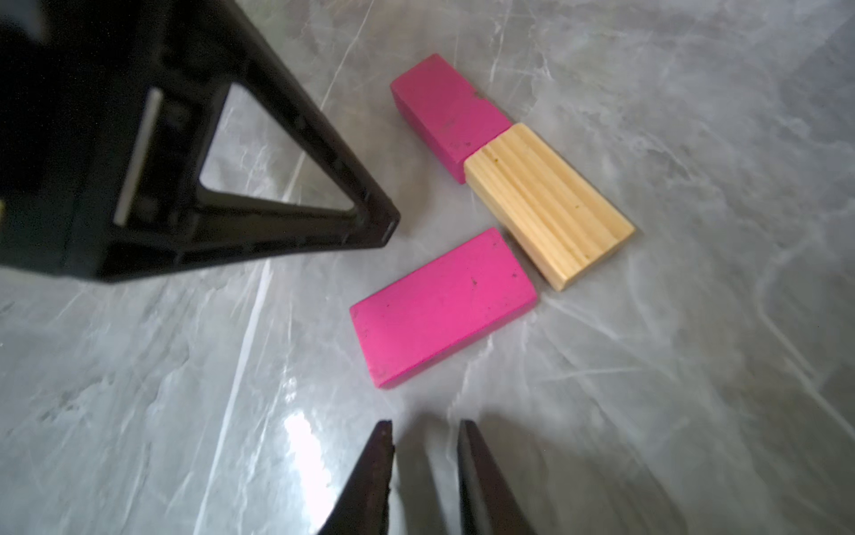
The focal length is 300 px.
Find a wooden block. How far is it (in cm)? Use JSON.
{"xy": [562, 220], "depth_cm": 10.4}
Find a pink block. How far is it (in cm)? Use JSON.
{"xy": [461, 296], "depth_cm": 10.1}
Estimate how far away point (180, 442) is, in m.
0.119
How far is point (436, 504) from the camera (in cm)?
9.4
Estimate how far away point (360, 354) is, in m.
0.117
